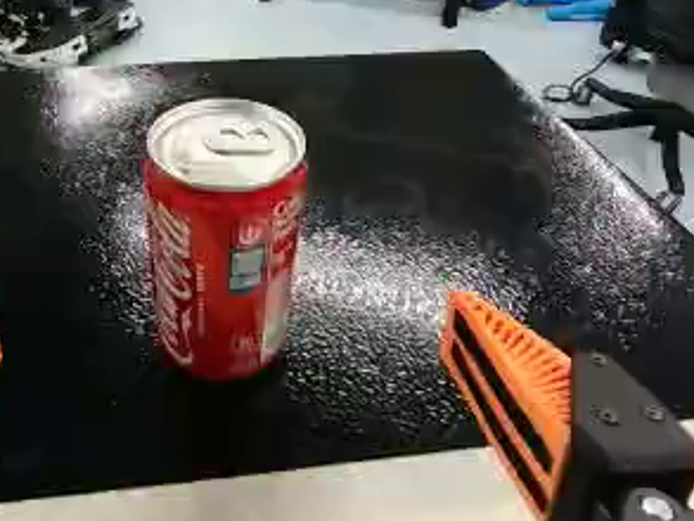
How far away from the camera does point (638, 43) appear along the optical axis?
1807mm

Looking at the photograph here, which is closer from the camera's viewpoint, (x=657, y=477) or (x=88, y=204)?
(x=657, y=477)

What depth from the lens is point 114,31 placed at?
208.9cm

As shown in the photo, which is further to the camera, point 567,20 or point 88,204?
point 567,20

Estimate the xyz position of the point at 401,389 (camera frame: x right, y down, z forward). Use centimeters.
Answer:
(2.0, 5.2, 25.6)

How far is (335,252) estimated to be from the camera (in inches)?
12.07

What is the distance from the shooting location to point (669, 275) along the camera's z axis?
33.5 cm

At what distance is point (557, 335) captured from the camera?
29.2 cm

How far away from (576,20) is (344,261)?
3.035 meters

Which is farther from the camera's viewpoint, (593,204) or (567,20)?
(567,20)

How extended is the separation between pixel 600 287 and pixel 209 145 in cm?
22.0

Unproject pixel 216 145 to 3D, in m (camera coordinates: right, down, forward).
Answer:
(-0.044, -0.039, 0.187)

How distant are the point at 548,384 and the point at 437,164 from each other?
0.810ft

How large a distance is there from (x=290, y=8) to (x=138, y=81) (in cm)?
249.5

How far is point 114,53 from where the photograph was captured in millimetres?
2087

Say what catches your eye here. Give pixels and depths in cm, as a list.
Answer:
- fridge (453, 162): 38.6 cm

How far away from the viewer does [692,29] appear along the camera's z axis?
65.73 inches

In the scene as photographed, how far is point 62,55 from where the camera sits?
185.6cm
